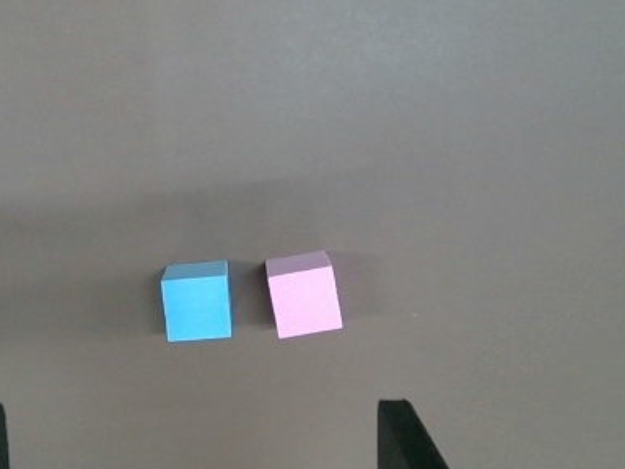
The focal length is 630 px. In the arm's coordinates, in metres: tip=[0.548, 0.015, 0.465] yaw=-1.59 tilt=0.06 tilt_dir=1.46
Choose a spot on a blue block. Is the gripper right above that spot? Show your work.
Blue block: at (196, 290)
Spot straight below the gripper: (247, 190)
Offset right in the image ≈ -0.047 m
Offset up in the image ≈ -0.086 m
Image right, in the arm's axes = (cos(yaw), sin(yaw)) = (cos(-1.59), sin(-1.59)) = (-0.019, -1.000)
Image up, in the arm's axes = (-sin(yaw), cos(yaw)) = (1.000, -0.019)
Move = offset right · image right + offset up · image up = -0.047 · (-0.019, -1.000) + (-0.086) · (1.000, -0.019) = (-0.085, 0.049) m
Target = tip + move = (0.548, 0.015) + (-0.085, 0.049) = (0.463, 0.064) m
Distance to move = √((-0.085)² + 0.049²) = 0.098 m
Lined up (within 0.02 m)? 0.098 ≥ 0.02, so no
